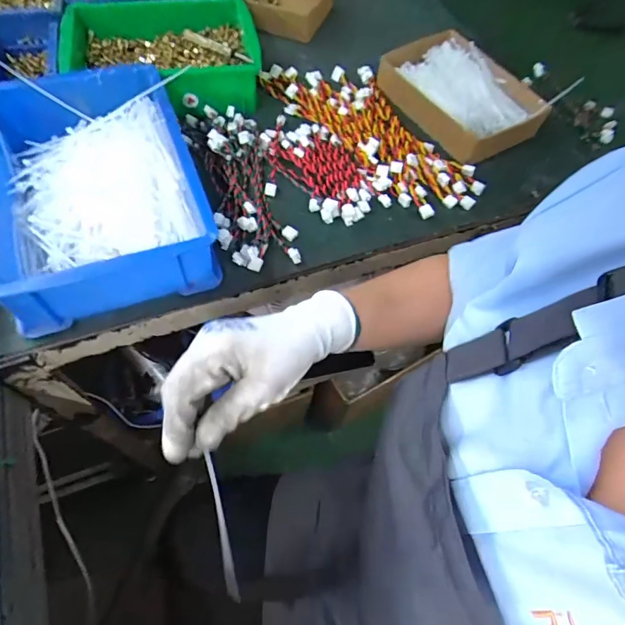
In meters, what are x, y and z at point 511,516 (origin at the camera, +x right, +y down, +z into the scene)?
(0.102, 0.105, 0.222)

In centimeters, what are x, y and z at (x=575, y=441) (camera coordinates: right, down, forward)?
(11.7, 5.7, 19.3)

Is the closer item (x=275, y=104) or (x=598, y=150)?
(x=275, y=104)

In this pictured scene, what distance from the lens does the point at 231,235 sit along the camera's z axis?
19.26 inches

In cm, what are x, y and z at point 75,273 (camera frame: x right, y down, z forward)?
(-20.4, -3.4, 37.1)

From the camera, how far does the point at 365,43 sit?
3.160ft

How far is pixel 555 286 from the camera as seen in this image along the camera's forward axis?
262 mm

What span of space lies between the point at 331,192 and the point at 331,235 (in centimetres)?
6.2

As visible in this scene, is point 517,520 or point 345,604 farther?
point 345,604

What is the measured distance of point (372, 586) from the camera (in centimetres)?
28.7

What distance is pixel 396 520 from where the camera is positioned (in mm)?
278

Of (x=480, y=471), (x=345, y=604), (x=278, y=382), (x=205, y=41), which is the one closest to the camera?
(x=480, y=471)

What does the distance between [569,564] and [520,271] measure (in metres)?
0.157

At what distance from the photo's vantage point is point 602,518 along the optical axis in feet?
0.553

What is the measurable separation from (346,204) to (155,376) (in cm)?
45.0

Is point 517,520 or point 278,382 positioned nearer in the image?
point 517,520

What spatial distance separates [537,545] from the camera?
20.7cm

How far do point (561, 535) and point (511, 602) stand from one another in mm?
41

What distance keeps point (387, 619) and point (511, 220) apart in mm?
469

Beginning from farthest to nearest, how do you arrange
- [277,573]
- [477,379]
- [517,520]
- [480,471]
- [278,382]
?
[277,573] → [278,382] → [477,379] → [480,471] → [517,520]

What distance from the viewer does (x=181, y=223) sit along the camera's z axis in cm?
46.7

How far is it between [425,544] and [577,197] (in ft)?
0.751

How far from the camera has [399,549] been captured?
0.265m
